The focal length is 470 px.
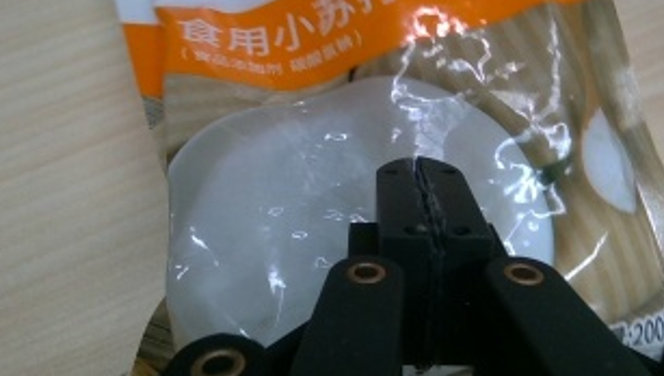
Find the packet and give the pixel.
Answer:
[370, 39]

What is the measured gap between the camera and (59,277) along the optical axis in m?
0.144

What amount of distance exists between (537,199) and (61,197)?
142 millimetres

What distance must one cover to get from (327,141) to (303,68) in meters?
0.037

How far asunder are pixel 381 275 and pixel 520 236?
0.171 feet

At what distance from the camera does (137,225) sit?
149mm

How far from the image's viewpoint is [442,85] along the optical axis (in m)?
0.140

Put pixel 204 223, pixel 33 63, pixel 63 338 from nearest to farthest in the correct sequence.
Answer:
pixel 204 223 → pixel 63 338 → pixel 33 63

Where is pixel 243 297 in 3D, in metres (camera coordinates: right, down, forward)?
(-0.018, 0.023, 0.101)

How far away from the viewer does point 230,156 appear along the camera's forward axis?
11.7 centimetres

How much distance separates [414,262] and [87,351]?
103 millimetres

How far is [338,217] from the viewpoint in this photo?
11.3cm

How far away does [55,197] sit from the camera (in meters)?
0.155

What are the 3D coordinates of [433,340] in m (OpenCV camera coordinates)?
(0.017, 0.026, 0.079)

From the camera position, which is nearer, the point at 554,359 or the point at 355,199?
the point at 554,359

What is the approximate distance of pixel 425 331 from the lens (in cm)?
7.9

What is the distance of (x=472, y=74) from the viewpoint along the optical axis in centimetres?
14.1

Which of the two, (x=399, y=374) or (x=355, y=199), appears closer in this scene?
(x=399, y=374)
